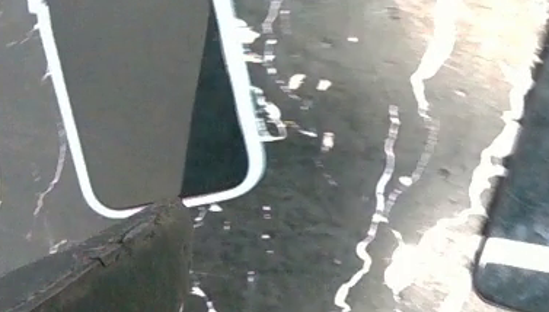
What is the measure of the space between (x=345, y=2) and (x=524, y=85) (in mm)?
82

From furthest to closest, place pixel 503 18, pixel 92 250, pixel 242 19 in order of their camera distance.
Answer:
pixel 242 19 → pixel 503 18 → pixel 92 250

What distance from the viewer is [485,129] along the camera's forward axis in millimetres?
254

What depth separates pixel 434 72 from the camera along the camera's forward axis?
0.256 meters

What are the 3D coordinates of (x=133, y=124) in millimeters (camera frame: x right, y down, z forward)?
(-55, -13, 269)

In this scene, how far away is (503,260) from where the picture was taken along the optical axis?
25.9 cm

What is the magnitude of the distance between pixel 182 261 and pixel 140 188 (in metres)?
0.125

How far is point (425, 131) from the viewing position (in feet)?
0.851

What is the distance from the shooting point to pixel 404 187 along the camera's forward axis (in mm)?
264

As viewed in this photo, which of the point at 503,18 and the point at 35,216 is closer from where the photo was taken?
the point at 503,18

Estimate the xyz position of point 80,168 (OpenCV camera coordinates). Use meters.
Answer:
(-0.077, 0.005, 0.276)

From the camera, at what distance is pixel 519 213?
255 mm

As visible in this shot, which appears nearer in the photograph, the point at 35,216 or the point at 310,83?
the point at 310,83

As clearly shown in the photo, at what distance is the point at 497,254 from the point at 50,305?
8.16 inches

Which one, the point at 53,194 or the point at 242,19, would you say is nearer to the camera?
the point at 242,19

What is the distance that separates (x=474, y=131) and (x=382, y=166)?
4.2cm

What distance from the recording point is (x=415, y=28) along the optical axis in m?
0.255

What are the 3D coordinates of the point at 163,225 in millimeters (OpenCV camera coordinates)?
(-22, 14, 138)

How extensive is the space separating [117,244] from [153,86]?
15.4cm

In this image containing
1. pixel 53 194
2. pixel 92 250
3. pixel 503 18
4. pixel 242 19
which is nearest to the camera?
pixel 92 250

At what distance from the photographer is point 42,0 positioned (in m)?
0.271

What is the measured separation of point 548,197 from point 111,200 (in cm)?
18.3

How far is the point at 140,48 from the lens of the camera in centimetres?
26.5
